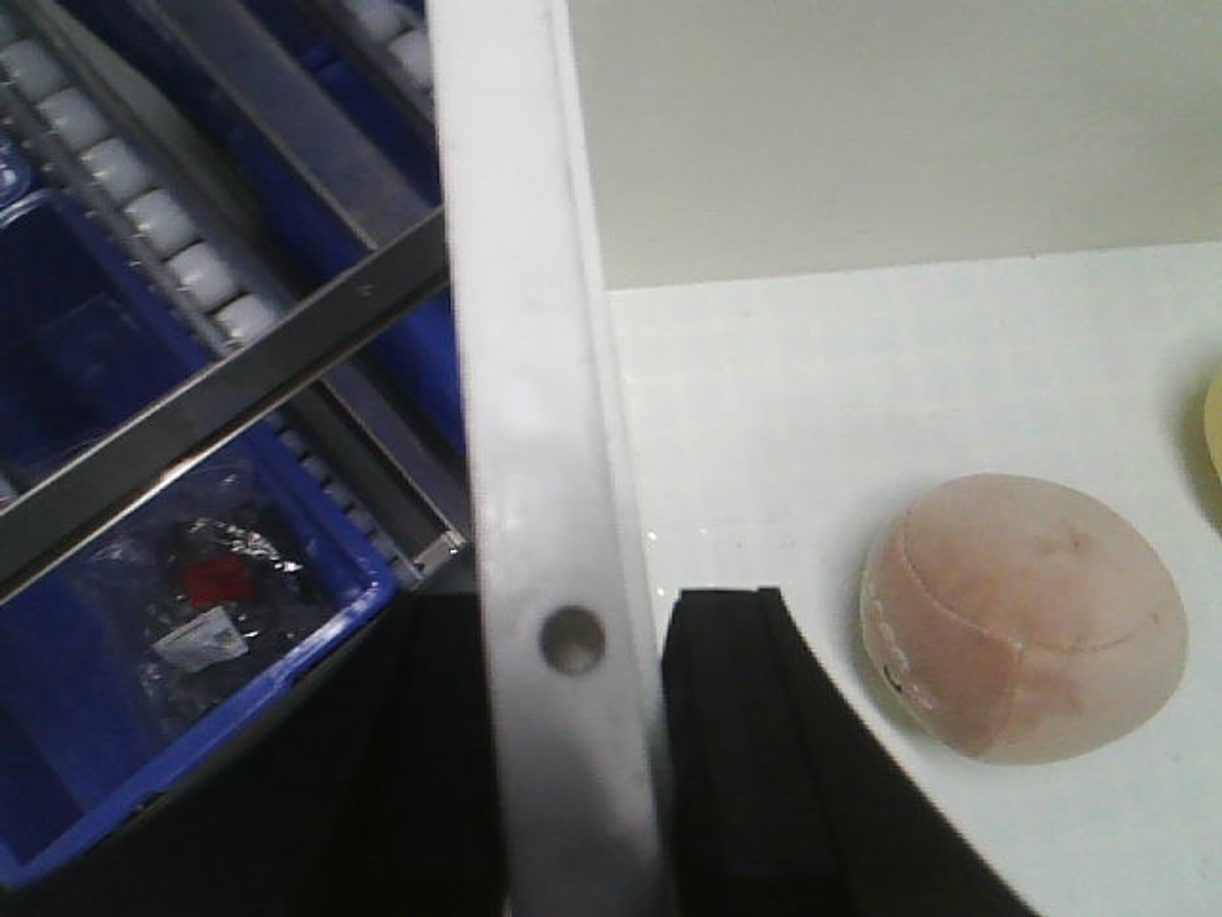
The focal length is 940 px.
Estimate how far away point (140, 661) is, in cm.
85.4
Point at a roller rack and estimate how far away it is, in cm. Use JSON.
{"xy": [155, 211], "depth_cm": 48.6}
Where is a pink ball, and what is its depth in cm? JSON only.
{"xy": [1022, 614], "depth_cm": 24.4}
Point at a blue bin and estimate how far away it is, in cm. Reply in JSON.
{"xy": [115, 669], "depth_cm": 85.4}
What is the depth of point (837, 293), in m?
0.345
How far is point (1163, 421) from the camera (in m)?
0.341
